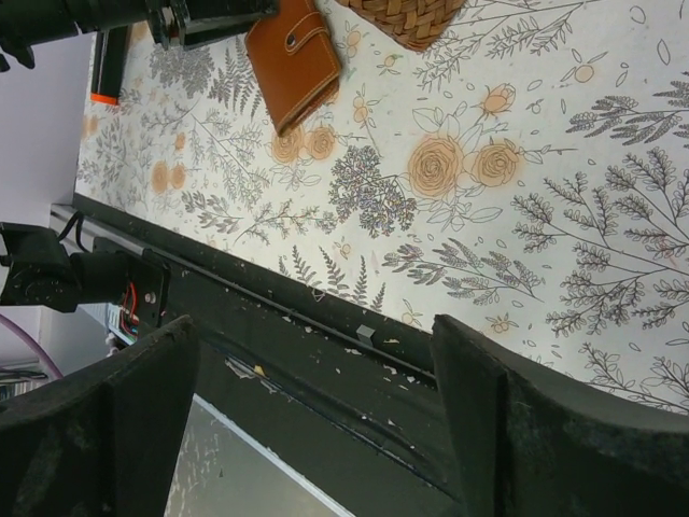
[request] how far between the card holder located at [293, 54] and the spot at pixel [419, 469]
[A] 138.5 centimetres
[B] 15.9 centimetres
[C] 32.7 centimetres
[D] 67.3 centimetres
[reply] C
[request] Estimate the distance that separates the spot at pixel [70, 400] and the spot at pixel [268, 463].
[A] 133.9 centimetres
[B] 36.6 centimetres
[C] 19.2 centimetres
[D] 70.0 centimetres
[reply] B
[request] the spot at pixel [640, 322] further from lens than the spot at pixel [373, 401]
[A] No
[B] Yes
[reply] A
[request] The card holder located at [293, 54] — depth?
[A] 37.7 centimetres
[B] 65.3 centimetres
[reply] A
